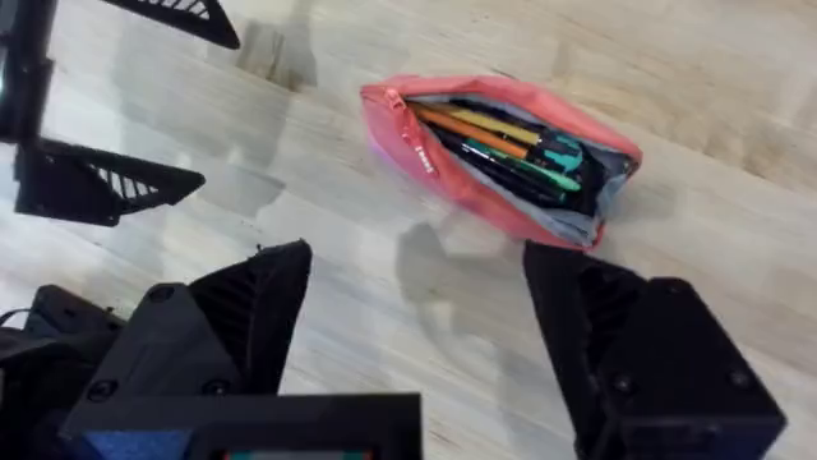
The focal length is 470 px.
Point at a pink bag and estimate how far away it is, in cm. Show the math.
Location: (503, 161)
Edge pixels: (378, 83), (609, 205)
Size in the image = sqrt((609 - 378)**2 + (205 - 83)**2) = 261 px
Real size ~ 20.8 cm
Distance from the camera = focal length * real size / size in the image = 470 * 20.8 / 261 = 37.5 cm
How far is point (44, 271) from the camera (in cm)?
50.3
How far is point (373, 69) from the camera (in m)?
0.443
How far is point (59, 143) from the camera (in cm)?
28.0
